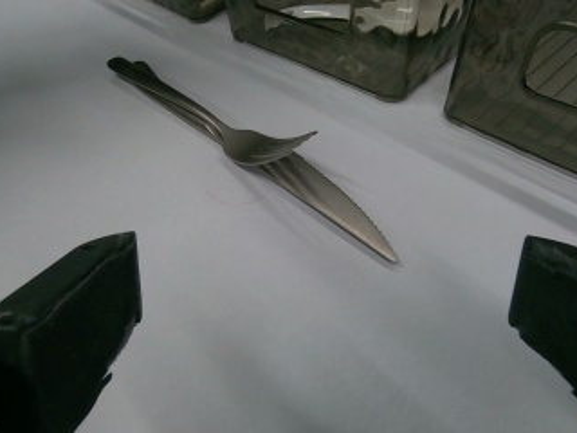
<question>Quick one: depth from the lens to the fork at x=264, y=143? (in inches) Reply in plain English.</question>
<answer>I'd estimate 8.0 in.</answer>
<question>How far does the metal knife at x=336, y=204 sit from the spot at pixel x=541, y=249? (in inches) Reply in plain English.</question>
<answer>Approximately 4.3 in.</answer>
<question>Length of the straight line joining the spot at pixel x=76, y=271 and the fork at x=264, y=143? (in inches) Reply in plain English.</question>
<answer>I get 5.7 in.</answer>
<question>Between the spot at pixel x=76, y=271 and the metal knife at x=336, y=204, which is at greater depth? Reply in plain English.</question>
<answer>The more distant is the metal knife at x=336, y=204.</answer>
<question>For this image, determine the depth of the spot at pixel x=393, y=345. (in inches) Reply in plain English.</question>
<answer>It's 5.4 in away.</answer>
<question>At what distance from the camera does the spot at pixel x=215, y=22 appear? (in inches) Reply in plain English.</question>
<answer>Approximately 12.6 in.</answer>
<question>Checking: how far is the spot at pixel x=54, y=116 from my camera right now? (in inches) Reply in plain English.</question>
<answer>It's about 10.0 in away.</answer>
